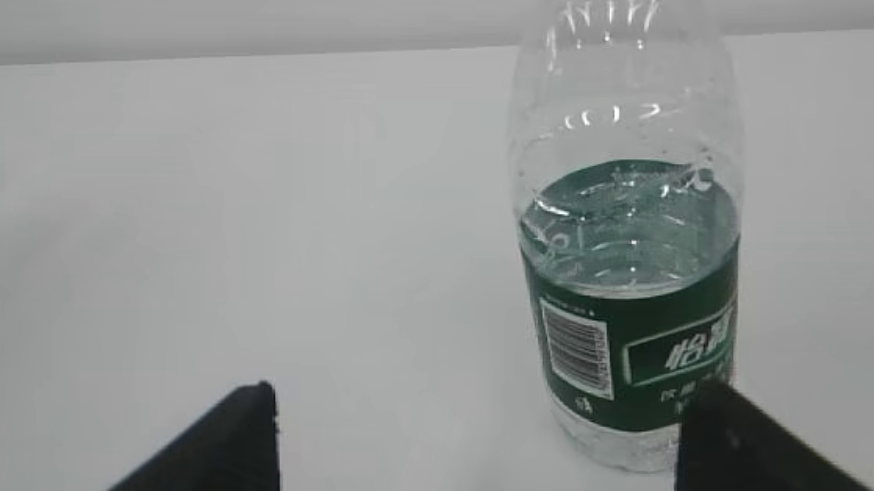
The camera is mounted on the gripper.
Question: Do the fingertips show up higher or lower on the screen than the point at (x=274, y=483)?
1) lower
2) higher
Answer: 2

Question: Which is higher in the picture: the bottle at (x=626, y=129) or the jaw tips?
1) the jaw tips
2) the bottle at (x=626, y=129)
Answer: 2

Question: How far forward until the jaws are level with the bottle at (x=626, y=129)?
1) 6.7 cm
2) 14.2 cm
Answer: 1

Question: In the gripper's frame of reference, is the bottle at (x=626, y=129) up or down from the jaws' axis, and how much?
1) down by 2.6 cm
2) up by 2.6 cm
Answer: 2

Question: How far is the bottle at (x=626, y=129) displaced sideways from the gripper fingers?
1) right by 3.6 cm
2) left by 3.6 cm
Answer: 1

